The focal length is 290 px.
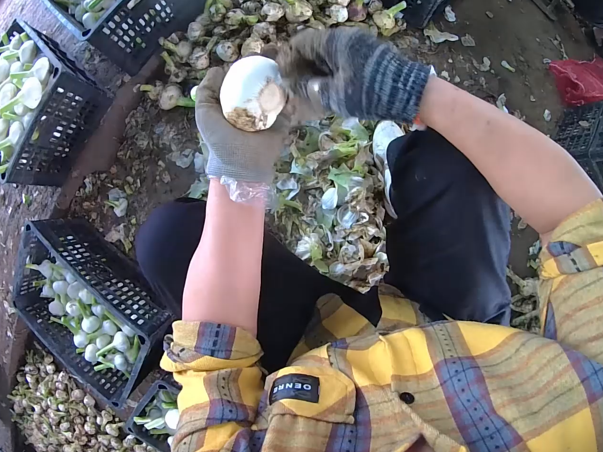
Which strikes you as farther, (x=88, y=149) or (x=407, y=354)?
(x=88, y=149)

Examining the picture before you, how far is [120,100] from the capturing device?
0.621m

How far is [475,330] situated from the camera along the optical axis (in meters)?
0.220

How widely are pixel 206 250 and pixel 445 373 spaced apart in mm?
244

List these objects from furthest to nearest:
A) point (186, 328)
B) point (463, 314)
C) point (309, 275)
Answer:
1. point (309, 275)
2. point (463, 314)
3. point (186, 328)

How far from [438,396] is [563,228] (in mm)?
167

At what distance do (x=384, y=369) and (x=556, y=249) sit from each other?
0.596 feet

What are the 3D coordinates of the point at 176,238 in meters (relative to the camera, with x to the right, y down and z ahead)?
(-0.135, 0.015, 0.299)

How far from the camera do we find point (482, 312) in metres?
0.328

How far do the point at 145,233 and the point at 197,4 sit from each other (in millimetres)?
639

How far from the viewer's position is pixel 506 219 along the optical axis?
268mm

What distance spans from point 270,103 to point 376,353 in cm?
25.6

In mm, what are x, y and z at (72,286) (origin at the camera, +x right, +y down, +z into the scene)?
(-612, 176, 599)

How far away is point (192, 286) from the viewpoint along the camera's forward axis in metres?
0.281

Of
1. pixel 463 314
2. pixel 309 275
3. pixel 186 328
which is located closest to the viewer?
pixel 186 328

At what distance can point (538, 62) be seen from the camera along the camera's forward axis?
70.5 centimetres

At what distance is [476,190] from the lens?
9.50 inches

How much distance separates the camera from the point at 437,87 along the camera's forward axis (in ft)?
0.622

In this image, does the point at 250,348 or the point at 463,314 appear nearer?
the point at 250,348

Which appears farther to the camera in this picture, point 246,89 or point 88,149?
point 88,149

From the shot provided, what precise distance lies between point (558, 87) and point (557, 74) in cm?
8.5

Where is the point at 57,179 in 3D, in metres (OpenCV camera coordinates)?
(-0.681, -0.114, 0.600)

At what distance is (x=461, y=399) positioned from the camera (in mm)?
166
